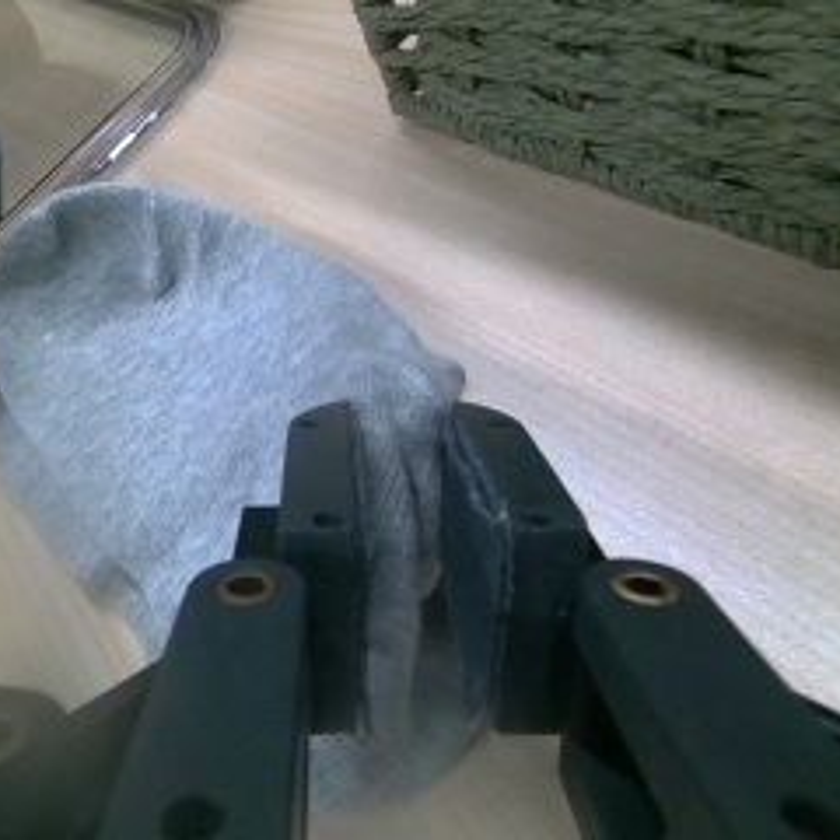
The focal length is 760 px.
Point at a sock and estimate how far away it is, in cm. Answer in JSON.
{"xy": [169, 351], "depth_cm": 15.4}
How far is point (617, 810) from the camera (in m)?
0.06
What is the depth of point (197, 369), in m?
0.15
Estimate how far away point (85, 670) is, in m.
0.16
